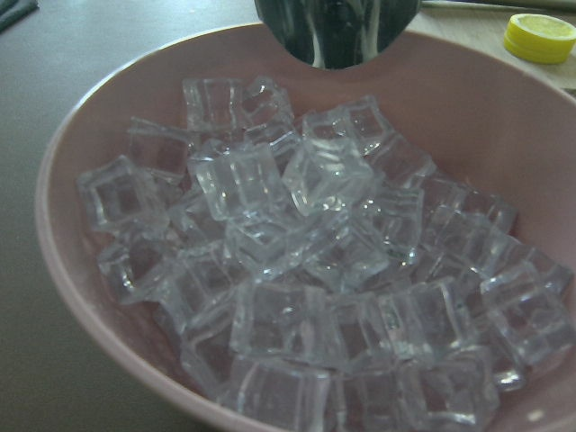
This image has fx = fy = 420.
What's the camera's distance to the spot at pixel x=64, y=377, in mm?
~183 millimeters.
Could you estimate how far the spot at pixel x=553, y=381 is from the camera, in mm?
~127 millimeters.
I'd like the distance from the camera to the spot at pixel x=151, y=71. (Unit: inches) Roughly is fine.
~7 inches.
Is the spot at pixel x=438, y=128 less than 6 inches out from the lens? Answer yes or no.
No.
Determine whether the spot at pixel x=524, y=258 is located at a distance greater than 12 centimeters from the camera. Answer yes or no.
Yes.
